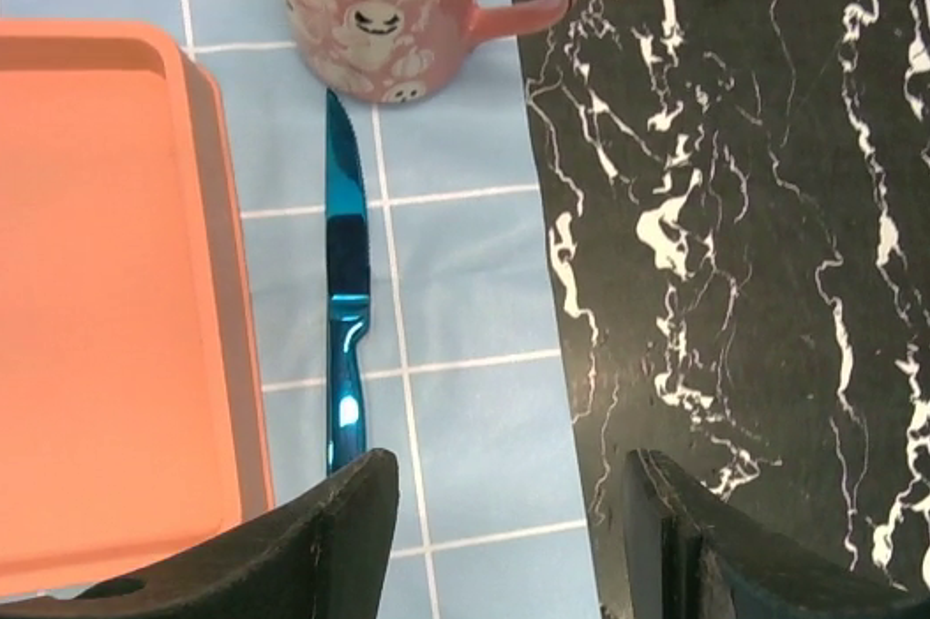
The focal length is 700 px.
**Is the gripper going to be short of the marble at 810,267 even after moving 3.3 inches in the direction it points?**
yes

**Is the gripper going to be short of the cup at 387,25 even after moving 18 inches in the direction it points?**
no

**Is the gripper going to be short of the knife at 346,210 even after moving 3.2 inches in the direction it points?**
yes

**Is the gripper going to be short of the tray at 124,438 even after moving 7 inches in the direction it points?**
no

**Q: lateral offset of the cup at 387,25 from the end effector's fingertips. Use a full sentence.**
Centering the tool tip on the cup at 387,25 calls for a sideways translation of 0.051 meters left.

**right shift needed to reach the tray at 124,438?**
no

